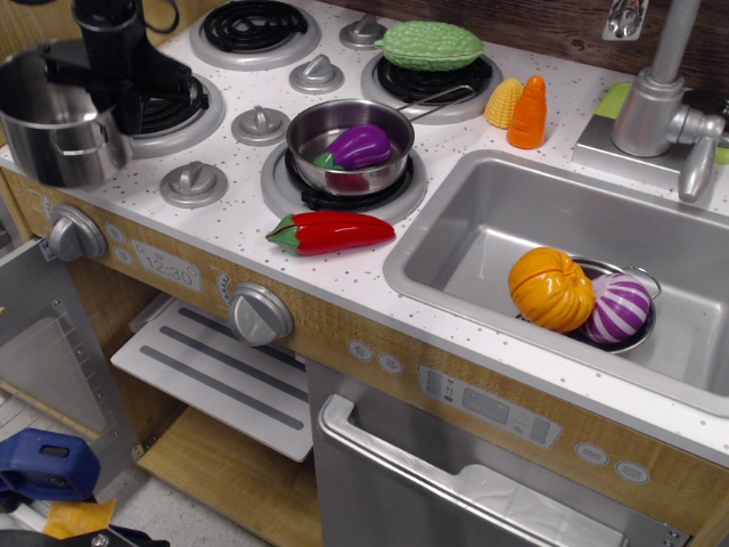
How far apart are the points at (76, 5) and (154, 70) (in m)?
0.067
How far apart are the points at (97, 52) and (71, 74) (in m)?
0.044
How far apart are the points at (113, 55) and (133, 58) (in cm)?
1.3
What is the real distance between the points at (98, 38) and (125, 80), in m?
0.049
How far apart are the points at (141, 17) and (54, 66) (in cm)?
7.3
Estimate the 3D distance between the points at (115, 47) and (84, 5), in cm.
3.4
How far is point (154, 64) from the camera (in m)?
0.482
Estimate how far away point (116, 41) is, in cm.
44.9
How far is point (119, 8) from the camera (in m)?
0.426
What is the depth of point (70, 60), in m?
0.474
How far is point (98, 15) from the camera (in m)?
0.431
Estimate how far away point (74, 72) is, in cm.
49.2
